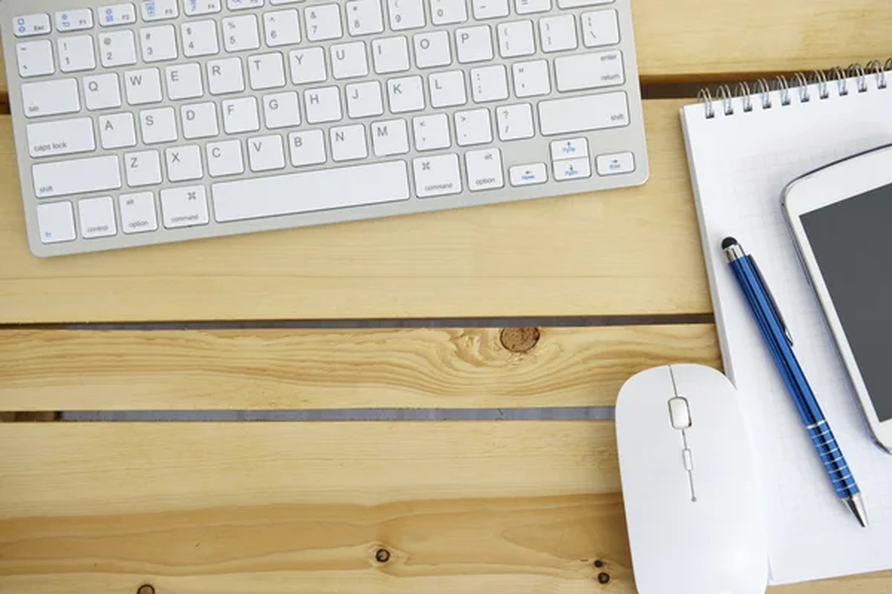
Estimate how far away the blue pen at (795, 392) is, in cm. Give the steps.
Edges: (730, 237), (865, 526)
Real size across the line of sight ≈ 21.6 cm
Size in the image = √((865 − 730)² + (526 − 237)²) = 319 px
Focal length ≈ 830 px
Distance = focal length × real size ÷ size in the image = 830 × 21.6 ÷ 319 = 56.2 cm
